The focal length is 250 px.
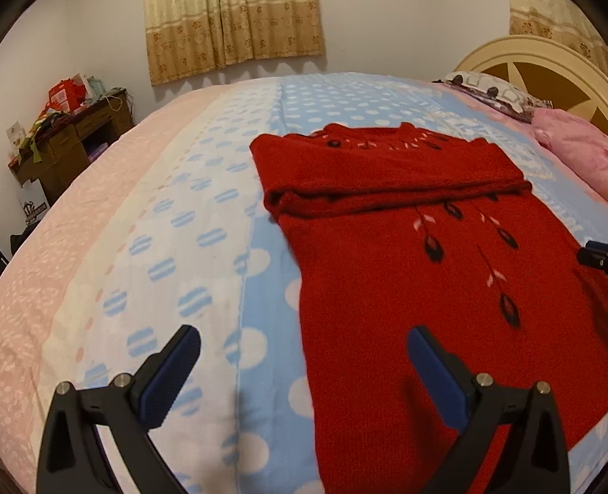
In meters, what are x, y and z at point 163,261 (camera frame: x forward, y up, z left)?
(0.192, -0.012, 0.124)

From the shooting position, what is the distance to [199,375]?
12.7cm

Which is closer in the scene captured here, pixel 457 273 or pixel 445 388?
pixel 445 388

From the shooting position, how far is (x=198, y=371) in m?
0.129

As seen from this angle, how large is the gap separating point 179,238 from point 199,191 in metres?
0.080

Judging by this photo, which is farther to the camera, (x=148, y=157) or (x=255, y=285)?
(x=148, y=157)

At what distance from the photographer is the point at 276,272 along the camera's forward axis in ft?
0.586

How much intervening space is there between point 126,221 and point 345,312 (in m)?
0.266

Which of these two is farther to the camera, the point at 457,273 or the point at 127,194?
the point at 127,194

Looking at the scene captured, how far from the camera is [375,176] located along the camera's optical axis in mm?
223

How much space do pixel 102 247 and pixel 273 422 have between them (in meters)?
0.251

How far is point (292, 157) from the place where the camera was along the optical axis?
0.240m

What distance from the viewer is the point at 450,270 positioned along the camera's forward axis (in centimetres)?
15.9

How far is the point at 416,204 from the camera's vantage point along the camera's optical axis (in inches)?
8.35

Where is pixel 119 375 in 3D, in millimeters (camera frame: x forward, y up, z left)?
(60, -44, 65)

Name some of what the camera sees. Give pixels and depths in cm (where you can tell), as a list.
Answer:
- cluttered wooden desk (74, 142)
- red knitted sweater (410, 272): 16.1 cm
- cream headboard (552, 69)

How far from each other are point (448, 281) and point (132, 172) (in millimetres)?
472

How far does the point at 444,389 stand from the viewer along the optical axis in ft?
0.217
